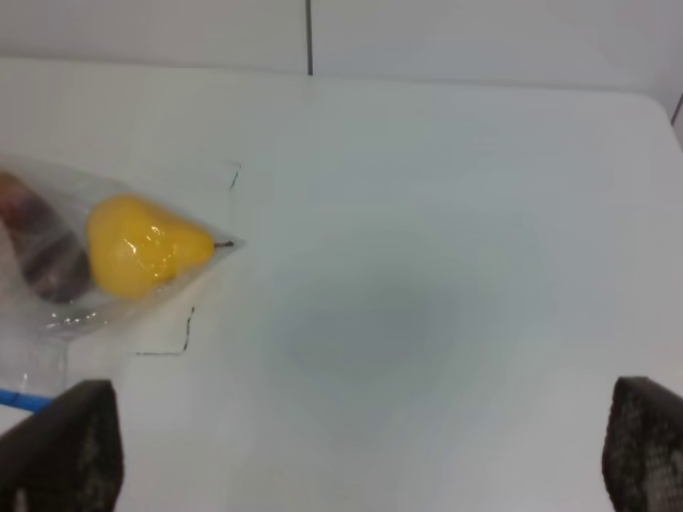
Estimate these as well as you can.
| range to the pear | 47.3 cm |
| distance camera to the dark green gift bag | not in this picture |
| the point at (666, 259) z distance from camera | 51.8 cm |
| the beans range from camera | not visible |
